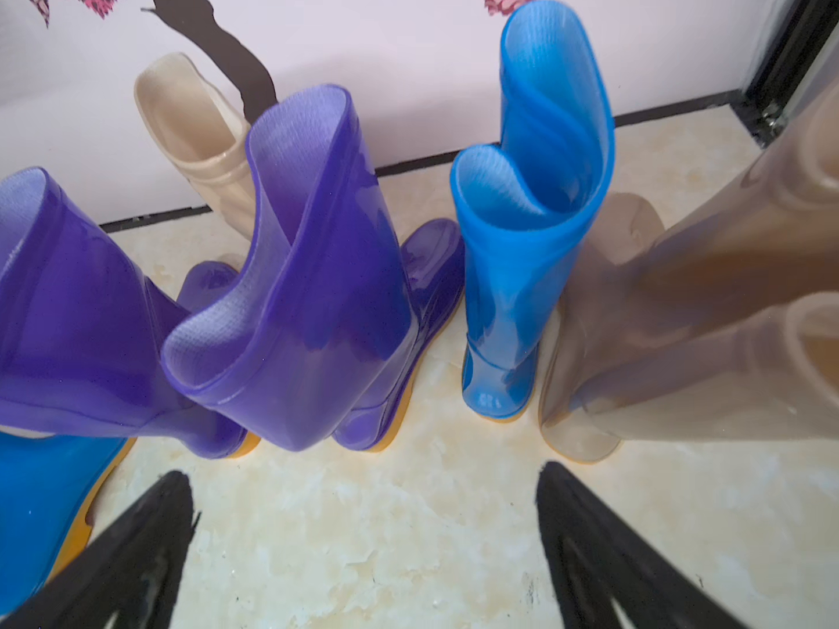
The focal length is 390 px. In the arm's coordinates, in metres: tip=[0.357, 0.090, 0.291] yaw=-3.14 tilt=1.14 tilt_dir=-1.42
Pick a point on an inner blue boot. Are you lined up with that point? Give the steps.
Inner blue boot: pixel (519, 269)
Going straight down, the gripper lands at: (474, 561)
Error right in the image ≈ 0.050 m
Error up in the image ≈ 0.067 m
Image right, in the arm's axes = (cos(yaw), sin(yaw)) = (cos(-3.14), sin(-3.14)) = (-1.000, -0.002)
Image up, in the arm's axes = (-sin(yaw), cos(yaw)) = (0.002, -1.000)
Move = error right × image right + error up × image up = 0.050 × (-1.000, -0.002) + 0.067 × (0.002, -1.000) = (-0.050, -0.067) m
Goal = tip + move = (0.357, 0.090) + (-0.050, -0.067) = (0.307, 0.023) m
Length of the move = √((-0.050)² + (-0.067)²) = 0.084 m
Lined up (within 0.02 m)? 0.084 ≥ 0.02, so no
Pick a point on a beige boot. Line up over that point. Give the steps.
Beige boot: pixel (167, 107)
Going straight down, the gripper lands at: (474, 561)
Error right in the image ≈ -0.166 m
Error up in the image ≈ 0.254 m
Image right, in the arm's axes = (cos(yaw), sin(yaw)) = (cos(-3.14), sin(-3.14)) = (-1.000, -0.002)
Image up, in the arm's axes = (-sin(yaw), cos(yaw)) = (0.002, -1.000)
Move = error right × image right + error up × image up = -0.166 × (-1.000, -0.002) + 0.254 × (0.002, -1.000) = (0.167, -0.254) m
Goal = tip + move = (0.357, 0.090) + (0.167, -0.254) = (0.524, -0.164) m
Length of the move = √(0.167² + (-0.254)²) = 0.304 m
Lined up before moving (within 0.02 m)? 0.304 ≥ 0.02, so no
